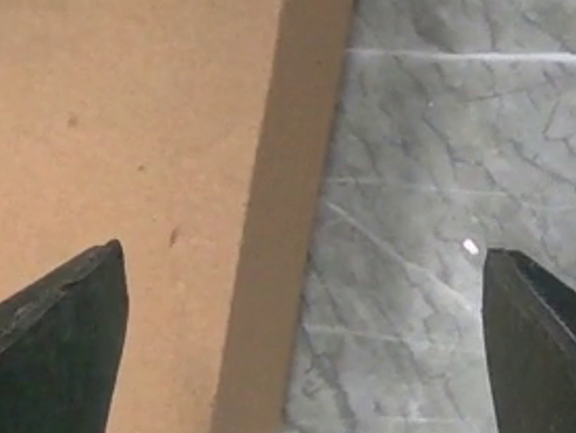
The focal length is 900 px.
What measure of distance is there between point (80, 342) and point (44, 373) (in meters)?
0.016

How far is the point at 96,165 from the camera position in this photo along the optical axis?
206 mm

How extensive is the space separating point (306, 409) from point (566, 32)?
0.402ft

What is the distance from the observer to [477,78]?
0.226m

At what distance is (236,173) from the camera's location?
195 mm

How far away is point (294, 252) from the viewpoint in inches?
9.24

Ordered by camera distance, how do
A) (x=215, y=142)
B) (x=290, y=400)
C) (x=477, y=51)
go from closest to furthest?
1. (x=215, y=142)
2. (x=477, y=51)
3. (x=290, y=400)

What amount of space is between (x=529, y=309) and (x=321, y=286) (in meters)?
0.137

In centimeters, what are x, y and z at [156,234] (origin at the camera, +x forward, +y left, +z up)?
(20.3, 2.9, -0.4)

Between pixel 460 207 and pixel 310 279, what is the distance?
1.82 inches

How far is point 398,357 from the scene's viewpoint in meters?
0.243

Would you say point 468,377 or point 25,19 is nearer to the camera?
point 25,19

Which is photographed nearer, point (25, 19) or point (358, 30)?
point (25, 19)

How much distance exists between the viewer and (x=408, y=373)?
9.55 inches

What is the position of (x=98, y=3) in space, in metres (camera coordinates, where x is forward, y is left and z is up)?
(0.201, 0.042, 0.048)

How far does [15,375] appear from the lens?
101mm

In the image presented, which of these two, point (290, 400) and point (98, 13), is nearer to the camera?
point (98, 13)

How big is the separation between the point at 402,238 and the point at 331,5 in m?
0.064

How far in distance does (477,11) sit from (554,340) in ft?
0.464

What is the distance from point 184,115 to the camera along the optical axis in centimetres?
19.7

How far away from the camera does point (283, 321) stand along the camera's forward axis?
0.239m

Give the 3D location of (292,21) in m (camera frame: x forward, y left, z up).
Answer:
(0.194, -0.001, 0.042)

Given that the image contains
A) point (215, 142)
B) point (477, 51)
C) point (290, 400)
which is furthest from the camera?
point (290, 400)
